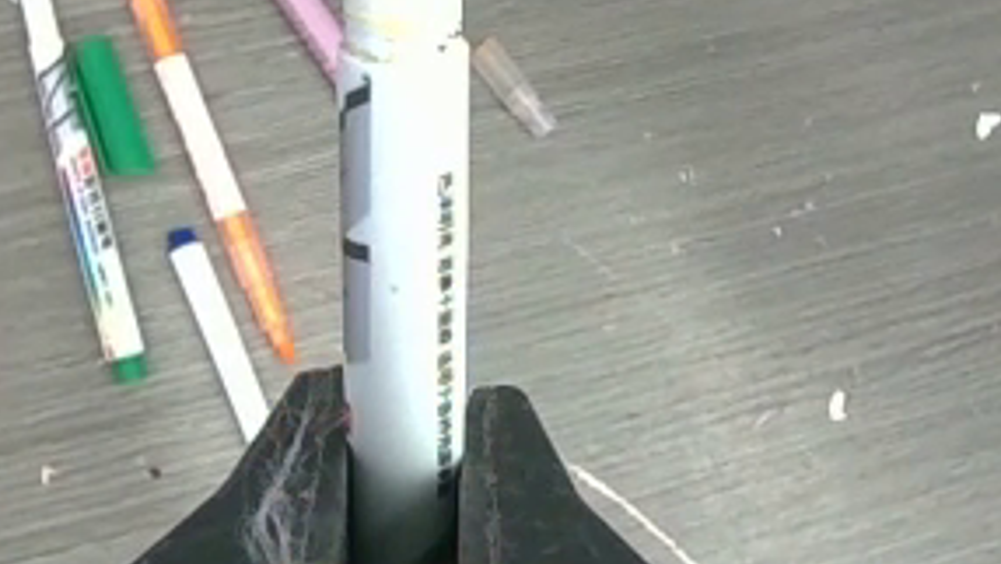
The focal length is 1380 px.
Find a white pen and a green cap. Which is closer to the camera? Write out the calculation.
White pen: pixel (400, 75), depth: about 9.9 cm
Green cap: pixel (113, 124), depth: about 38.7 cm
Compare the depths: 9.9 < 38.7
Answer: white pen
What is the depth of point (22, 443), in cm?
38.1
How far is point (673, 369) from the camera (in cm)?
41.6
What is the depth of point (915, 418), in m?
0.428
